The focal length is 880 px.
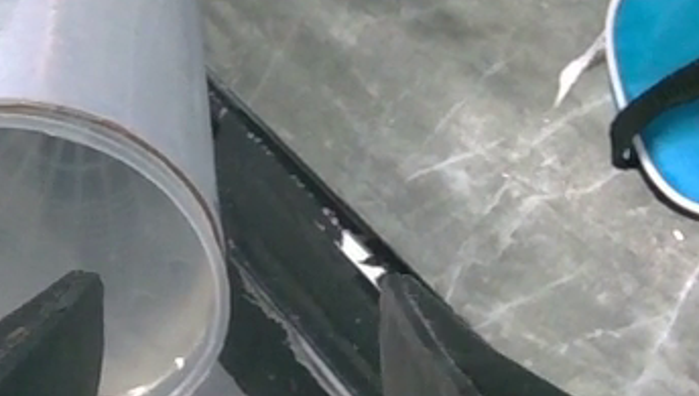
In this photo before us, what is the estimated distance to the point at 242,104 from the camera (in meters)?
0.48

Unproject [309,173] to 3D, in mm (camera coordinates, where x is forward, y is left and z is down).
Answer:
(455, 21, -13)

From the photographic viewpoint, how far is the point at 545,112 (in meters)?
0.37

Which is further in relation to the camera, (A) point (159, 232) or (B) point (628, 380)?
(B) point (628, 380)

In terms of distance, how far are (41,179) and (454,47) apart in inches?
10.18

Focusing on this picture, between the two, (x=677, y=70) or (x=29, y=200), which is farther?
(x=677, y=70)

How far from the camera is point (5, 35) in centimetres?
15.6

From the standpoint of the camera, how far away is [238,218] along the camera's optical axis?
19.04 inches

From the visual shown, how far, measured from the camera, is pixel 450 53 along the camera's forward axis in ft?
1.29

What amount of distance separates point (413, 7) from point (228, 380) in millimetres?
229

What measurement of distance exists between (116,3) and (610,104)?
0.22 meters

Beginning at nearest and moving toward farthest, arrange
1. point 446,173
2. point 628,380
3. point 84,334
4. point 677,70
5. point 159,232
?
point 84,334, point 159,232, point 677,70, point 628,380, point 446,173

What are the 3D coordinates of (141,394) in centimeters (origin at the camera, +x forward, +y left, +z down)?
(15.6, 3.8, 3.5)

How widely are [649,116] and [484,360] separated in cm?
23.6

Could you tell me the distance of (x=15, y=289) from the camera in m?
0.16

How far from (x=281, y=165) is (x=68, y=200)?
0.30 metres

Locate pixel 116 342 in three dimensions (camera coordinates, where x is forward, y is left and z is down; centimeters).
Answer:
(16.3, 4.4, 2.7)

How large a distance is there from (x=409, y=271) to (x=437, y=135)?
0.07 m

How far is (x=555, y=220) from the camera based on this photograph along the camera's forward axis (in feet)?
1.21

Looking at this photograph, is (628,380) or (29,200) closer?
(29,200)

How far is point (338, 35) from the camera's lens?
1.425 feet

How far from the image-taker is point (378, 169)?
42.4 cm

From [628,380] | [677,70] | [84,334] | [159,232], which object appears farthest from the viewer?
[628,380]
